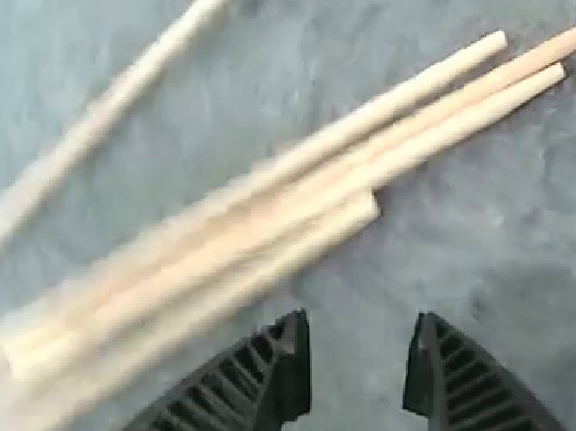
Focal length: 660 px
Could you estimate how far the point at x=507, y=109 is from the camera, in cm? Roughly 16.5 centimeters
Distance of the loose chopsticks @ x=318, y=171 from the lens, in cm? Roughly 18.7 centimeters
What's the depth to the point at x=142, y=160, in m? Roughly 0.221 meters
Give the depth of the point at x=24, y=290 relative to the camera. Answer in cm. Roughly 22.9 centimeters
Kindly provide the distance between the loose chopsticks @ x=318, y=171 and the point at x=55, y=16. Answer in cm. Roughly 13.4 centimeters
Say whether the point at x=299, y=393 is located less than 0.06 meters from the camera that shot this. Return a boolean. False
